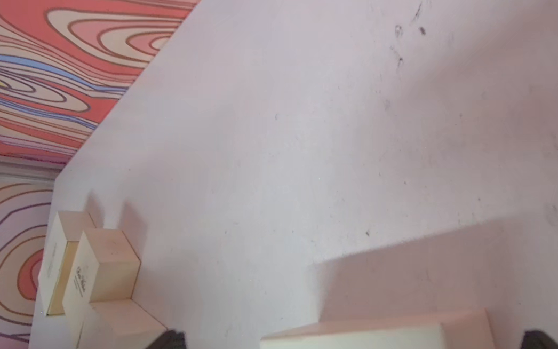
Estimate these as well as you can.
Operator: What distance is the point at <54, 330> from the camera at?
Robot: 23.5 inches
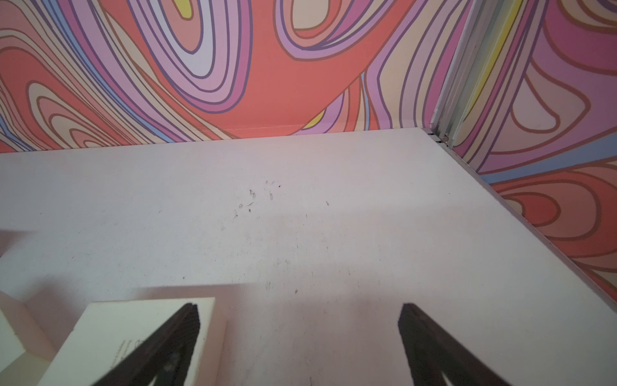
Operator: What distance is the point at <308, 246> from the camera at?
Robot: 8.8 inches
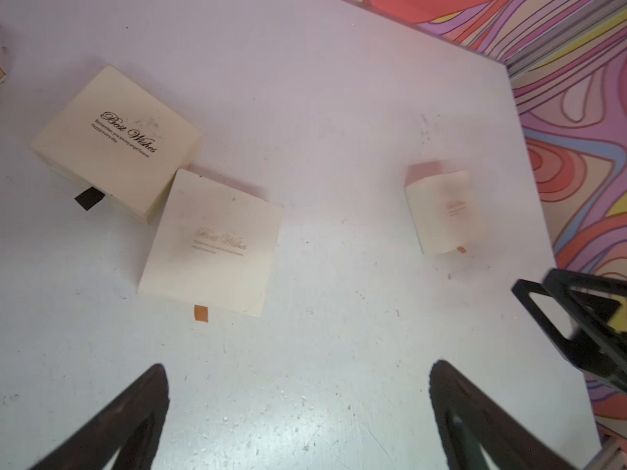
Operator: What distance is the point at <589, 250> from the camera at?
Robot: 21.4 inches
